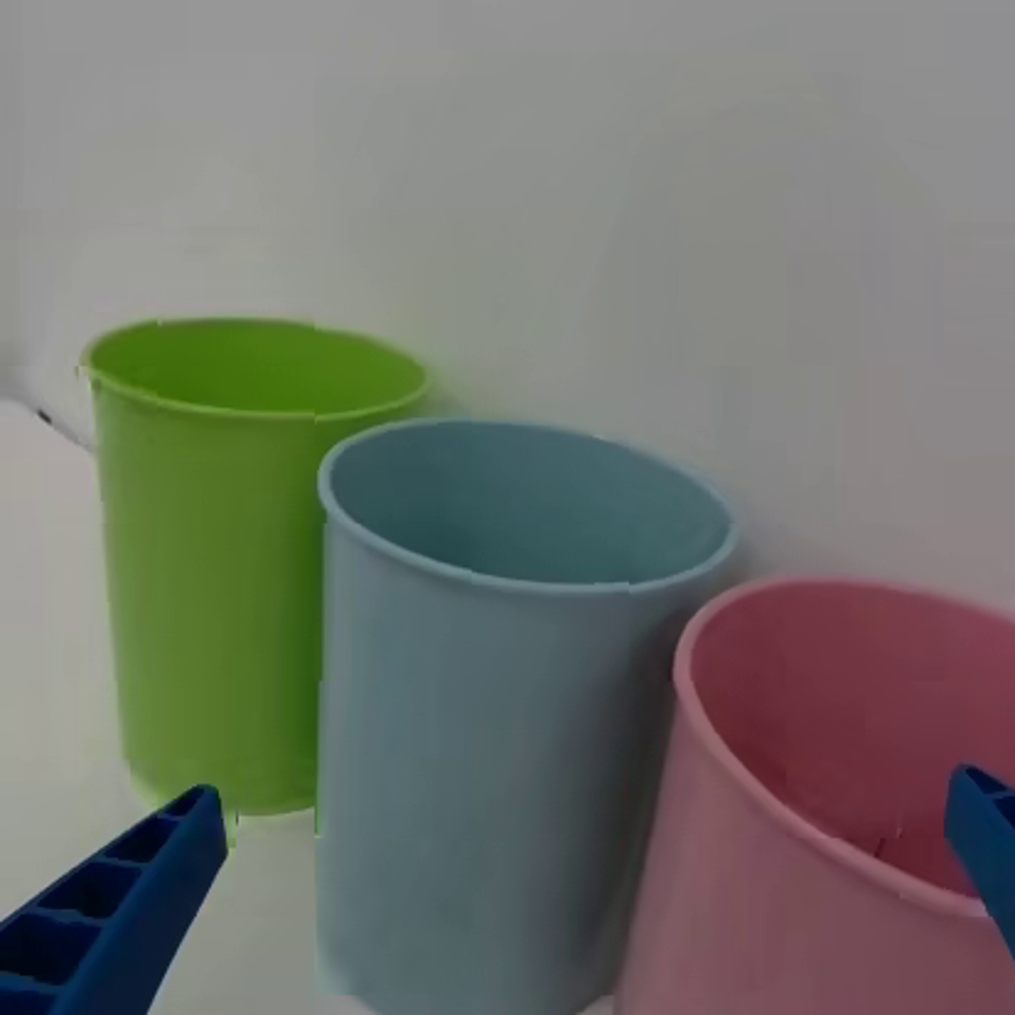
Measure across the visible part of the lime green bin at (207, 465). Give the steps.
True size ≈ 26.7 cm
Opposite edges: (255, 320), (255, 812)
Size in pixels = 812 − 320 = 492 px
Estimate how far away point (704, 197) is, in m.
0.403
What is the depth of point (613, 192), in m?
0.433
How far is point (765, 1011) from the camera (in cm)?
24.7
